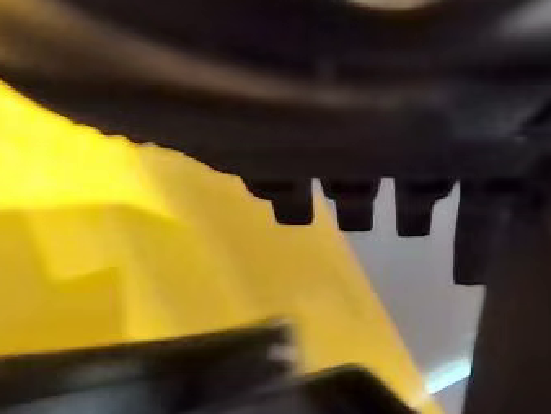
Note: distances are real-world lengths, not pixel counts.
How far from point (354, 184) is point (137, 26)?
57mm

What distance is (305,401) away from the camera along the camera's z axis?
8.9cm

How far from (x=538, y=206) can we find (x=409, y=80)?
0.02 m

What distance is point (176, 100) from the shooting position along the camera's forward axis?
0.06 m

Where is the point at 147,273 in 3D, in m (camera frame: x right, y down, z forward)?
(-0.049, 0.027, 0.209)

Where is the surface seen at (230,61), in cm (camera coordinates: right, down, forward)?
(-0.4, -1.5, 5.5)

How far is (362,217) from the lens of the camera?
13.6 cm

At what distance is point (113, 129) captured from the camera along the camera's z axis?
6.9cm

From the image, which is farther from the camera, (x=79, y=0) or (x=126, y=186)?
(x=126, y=186)

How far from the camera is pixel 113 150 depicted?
0.23 meters

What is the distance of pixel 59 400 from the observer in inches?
3.41

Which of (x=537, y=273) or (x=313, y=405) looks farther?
(x=313, y=405)

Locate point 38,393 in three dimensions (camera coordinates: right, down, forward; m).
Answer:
(-0.047, 0.038, 0.110)

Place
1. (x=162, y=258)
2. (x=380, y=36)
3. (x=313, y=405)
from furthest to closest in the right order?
(x=162, y=258), (x=313, y=405), (x=380, y=36)

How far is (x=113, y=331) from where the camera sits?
181mm

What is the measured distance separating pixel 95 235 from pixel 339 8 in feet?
0.56

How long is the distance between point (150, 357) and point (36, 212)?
4.40 inches

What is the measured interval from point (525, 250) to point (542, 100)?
0.02 metres

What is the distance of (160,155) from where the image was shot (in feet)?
0.84

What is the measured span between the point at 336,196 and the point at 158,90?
6.7cm

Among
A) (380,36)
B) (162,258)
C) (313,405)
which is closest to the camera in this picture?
(380,36)

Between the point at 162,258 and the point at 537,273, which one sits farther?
the point at 162,258

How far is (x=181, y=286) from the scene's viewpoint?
0.22 m
